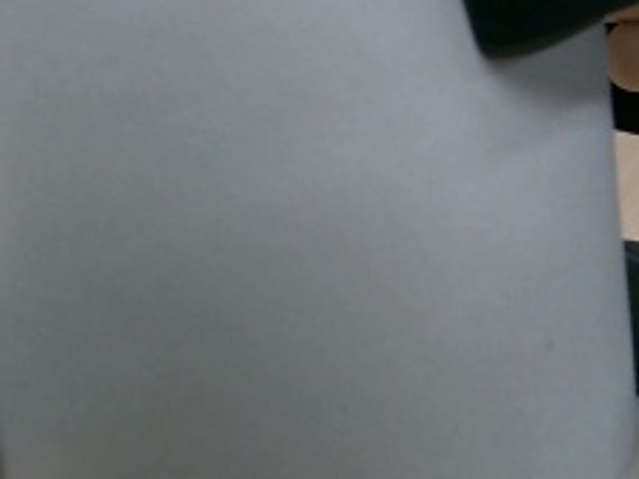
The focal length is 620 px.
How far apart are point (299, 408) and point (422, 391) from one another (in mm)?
11

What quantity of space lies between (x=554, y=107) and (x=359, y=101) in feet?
0.07

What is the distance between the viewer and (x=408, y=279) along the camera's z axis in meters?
0.06

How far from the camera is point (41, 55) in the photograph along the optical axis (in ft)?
0.17

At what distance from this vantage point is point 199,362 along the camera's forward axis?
2.15 inches

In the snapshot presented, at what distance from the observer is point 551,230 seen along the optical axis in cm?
6.3

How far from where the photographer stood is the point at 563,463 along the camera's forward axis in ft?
0.22

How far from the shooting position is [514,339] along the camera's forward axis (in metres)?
0.06

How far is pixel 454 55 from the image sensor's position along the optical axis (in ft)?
0.18

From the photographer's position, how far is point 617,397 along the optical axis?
0.07 m

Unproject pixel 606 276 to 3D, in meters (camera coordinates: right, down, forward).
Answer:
(0.031, 0.004, 0.070)

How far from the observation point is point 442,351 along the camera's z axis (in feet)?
0.19

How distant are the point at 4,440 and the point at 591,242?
0.07 m

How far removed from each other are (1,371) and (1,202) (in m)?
0.02

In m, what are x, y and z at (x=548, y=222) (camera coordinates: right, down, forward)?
(0.022, -0.002, 0.063)

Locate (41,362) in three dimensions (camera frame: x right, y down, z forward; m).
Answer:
(-0.028, 0.012, 0.060)

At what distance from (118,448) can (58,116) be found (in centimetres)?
3.1
